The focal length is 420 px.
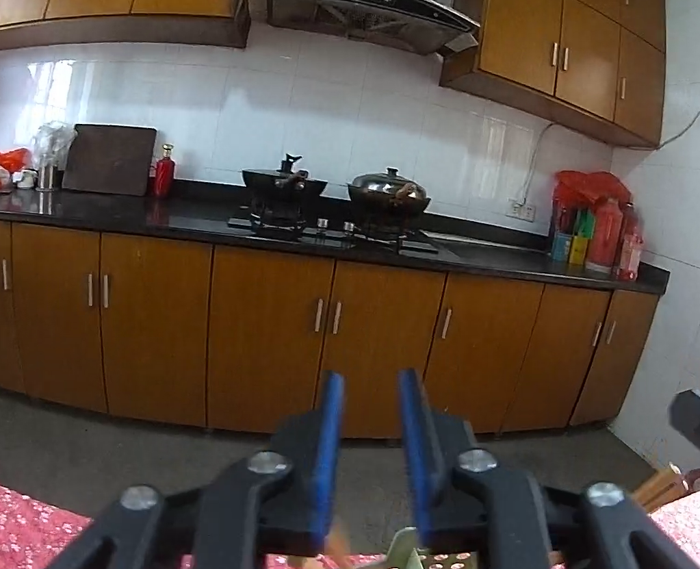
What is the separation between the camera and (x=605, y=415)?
1.744m

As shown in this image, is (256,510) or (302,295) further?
(302,295)

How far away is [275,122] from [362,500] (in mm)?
1496

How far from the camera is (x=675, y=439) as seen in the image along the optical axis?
1.384 meters

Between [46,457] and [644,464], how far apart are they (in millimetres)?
2470

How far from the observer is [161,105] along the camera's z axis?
61.75 inches

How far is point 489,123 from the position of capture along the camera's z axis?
1.830 meters

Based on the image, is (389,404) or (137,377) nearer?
(137,377)

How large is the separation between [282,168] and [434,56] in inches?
36.77

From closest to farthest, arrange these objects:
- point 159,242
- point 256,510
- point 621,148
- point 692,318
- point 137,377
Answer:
1. point 256,510
2. point 159,242
3. point 137,377
4. point 692,318
5. point 621,148

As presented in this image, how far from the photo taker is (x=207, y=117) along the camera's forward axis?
1.619 m

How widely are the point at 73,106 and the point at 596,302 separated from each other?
244.1cm

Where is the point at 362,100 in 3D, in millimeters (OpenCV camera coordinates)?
(47, -800, 1710)

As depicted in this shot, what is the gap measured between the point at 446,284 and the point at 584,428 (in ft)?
3.991

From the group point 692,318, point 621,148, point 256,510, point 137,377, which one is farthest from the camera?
point 621,148

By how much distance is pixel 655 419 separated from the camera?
5.024 ft

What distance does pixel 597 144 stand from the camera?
1.951 m

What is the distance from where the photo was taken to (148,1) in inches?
44.08

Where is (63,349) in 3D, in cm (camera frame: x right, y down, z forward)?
(-100.3, 22.7, 120.9)

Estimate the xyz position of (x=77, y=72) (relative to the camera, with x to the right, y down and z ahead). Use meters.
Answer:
(-1.259, -0.954, 1.447)

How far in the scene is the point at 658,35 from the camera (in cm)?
145.4

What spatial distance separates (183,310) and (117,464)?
577 millimetres

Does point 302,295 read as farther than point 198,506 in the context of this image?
Yes
